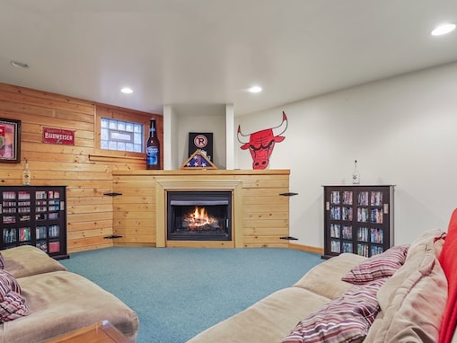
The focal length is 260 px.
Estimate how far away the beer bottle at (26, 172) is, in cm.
377.1
